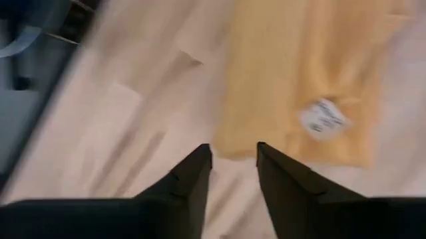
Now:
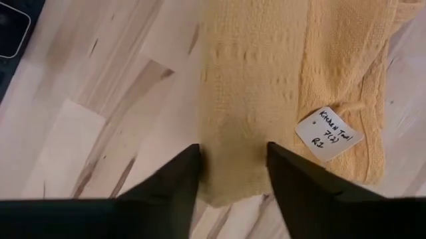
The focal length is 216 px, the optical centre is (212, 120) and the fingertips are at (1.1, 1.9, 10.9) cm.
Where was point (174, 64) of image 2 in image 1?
[202, 56]
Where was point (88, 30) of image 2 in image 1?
[136, 24]
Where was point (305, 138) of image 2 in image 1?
[305, 123]
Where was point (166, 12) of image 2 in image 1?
[200, 14]
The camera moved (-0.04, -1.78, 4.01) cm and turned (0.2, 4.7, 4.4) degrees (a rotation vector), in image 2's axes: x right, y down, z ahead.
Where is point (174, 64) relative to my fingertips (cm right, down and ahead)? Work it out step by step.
Same point in image 1: (202, 56)
Lens distortion: small
Corrected for the turn = (202, 56) rotated by (-0.2, -4.7, -4.4) degrees = (179, 58)
Parallax in y = 58 - 64 = -6 px, too small to triangulate
Depth ≈ 20.4 cm
Right of the camera = (x - centre x) × depth / focal length = (174 - 212) × 20.4 / 216 = -3.6 cm
Down from the camera = (y - centre y) × depth / focal length = (64 - 120) × 20.4 / 216 = -5.3 cm
From the fingertips = (right, down, depth) - fingertips = (-3.6, -5.3, 20.4) - (1.1, 1.9, 10.9) = (-4.7, -7.2, 9.5) cm
Would closing now pinch that exact spot? no
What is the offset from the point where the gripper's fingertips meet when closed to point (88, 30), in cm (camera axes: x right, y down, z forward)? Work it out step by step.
Same point in image 1: (136, 24)
Lens distortion: small
Corrected for the turn = (136, 24) rotated by (-0.2, -4.7, -4.4) degrees = (108, 29)
Parallax in x = 108 - 88 = 20 px
Pixels from centre = 108 - 212 = -104 px
Depth = (focal length × move right - pixels from centre × move ahead) / parallax = (216 × (-0.04) - (-104) × 4.01) / 20 = (-8.64 - (-417.04)) / 20 = 408.4 / 20 = 20.4 cm
Right of the camera = (x - centre x) × depth / focal length = (88 - 212) × 20.4 / 216 = -11.7 cm
Down from the camera = (y - centre y) × depth / focal length = (30 - 120) × 20.4 / 216 = -8.5 cm
From the fingertips = (right, down, depth) - fingertips = (-11.7, -8.5, 20.4) - (1.1, 1.9, 10.9) = (-12.8, -10.4, 9.5) cm
Would closing now pinch that exact spot? no
